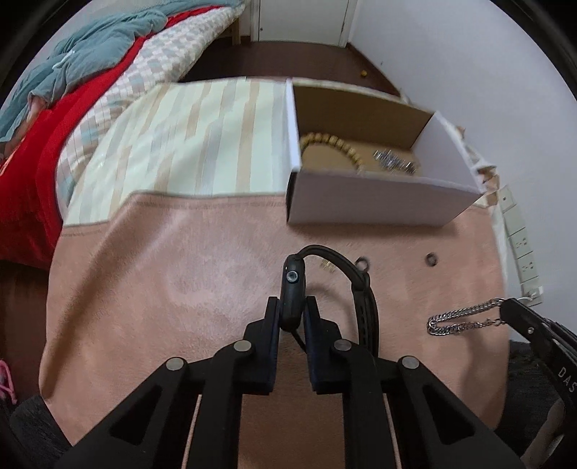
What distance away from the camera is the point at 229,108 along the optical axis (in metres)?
0.239

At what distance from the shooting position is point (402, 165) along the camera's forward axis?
231 millimetres

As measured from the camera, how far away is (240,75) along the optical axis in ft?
3.490

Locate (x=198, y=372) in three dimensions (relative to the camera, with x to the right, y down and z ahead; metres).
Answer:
(-0.033, 0.046, 0.065)

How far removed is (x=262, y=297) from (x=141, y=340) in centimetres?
11.0

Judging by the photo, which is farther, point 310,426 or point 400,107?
point 400,107

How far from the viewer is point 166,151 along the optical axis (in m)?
0.205

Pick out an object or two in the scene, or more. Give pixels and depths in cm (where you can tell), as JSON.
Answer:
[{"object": "pink cloth", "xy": [180, 289], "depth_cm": 15.8}, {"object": "silver chain", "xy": [465, 319]}, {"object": "striped cloth", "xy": [202, 144], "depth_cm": 19.8}, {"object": "black watch", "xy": [294, 289], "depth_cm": 11.9}, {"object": "open white cardboard box", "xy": [379, 202], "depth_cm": 15.9}, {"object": "wooden bead bracelet", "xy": [332, 143]}]

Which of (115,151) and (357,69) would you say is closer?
(115,151)

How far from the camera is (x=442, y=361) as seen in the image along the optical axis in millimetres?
151

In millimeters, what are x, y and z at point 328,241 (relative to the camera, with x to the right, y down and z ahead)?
(32, -3, 186)

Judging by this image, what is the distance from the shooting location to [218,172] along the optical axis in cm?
20.0

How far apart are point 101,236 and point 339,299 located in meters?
0.215

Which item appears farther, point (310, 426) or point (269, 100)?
point (269, 100)

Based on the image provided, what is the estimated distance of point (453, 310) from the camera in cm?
17.0

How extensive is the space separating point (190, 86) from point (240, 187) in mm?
252

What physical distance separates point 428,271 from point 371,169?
0.405ft

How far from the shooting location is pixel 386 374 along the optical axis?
0.204 ft
